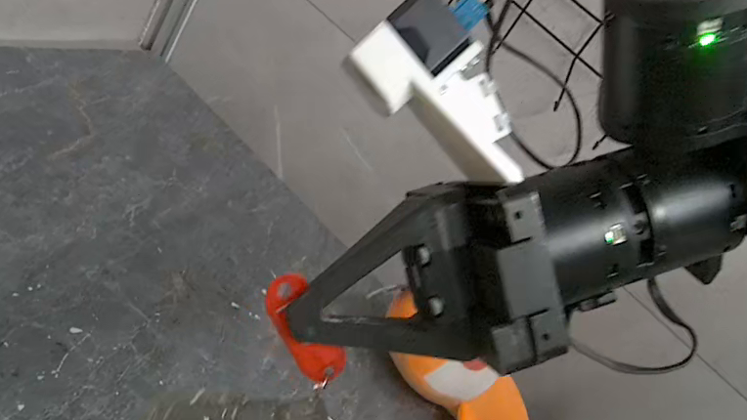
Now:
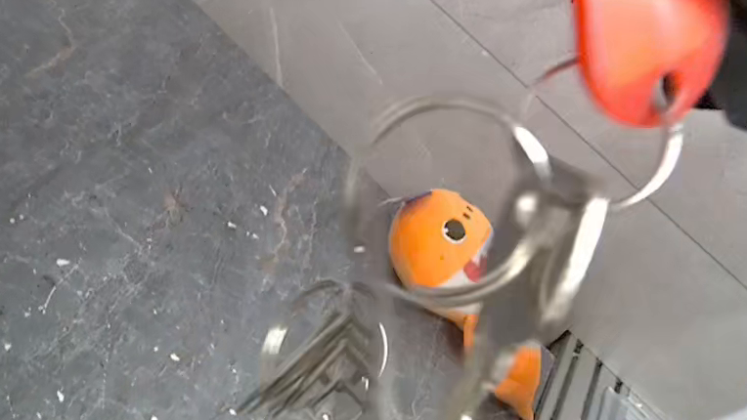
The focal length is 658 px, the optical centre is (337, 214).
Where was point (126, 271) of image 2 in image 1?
[135, 342]
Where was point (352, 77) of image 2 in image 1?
[349, 175]
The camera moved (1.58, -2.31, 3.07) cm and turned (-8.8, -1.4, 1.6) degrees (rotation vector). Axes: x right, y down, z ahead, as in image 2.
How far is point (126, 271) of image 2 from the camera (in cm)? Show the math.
In image 1: (135, 342)
Lens distortion: small, but non-square pixels can throw off triangulation
Estimated depth ≈ 50.7 cm
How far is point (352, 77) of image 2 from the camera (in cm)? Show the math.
In image 1: (349, 175)
Lens distortion: small, but non-square pixels can throw off triangulation
Estimated depth ≈ 83.2 cm
